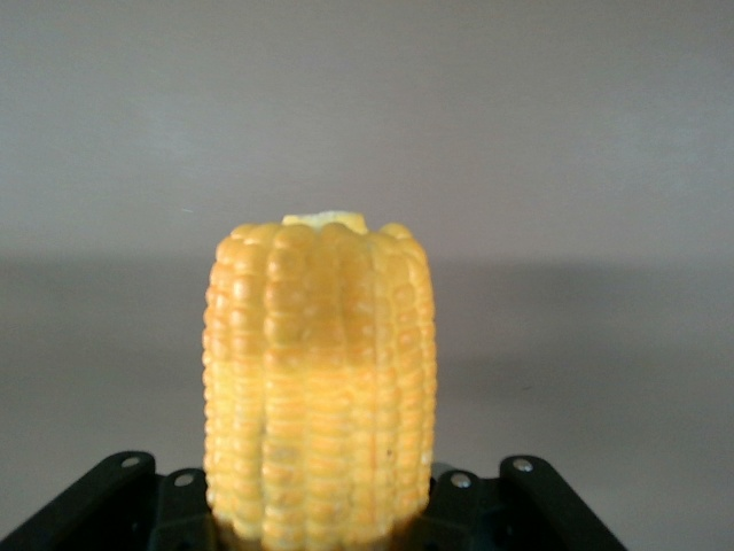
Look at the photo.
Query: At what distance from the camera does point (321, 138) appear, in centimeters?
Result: 30
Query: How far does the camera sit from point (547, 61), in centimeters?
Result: 29
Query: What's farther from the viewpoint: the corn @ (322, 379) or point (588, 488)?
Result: point (588, 488)
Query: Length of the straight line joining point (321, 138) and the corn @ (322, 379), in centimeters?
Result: 24
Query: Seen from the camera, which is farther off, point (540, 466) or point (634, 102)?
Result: point (634, 102)
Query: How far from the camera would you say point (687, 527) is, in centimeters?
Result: 34
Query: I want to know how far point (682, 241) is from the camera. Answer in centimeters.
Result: 30
